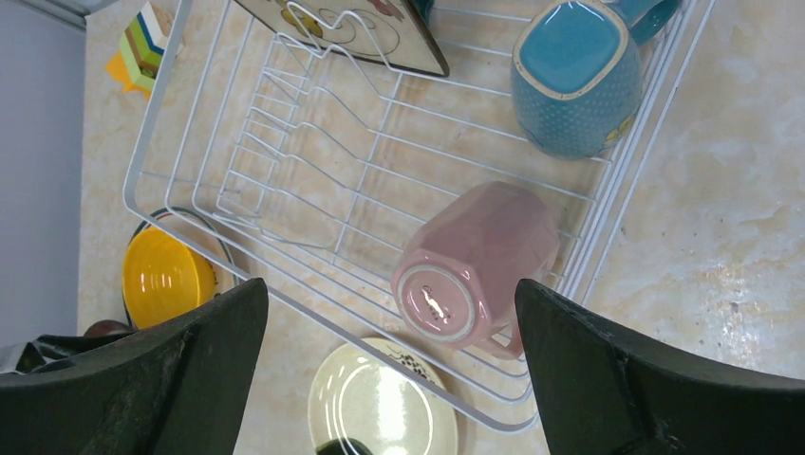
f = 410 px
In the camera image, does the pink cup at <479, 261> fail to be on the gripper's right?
No.

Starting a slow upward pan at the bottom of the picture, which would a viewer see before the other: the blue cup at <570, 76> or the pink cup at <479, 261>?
The pink cup.

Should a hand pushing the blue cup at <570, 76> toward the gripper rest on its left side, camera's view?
No.

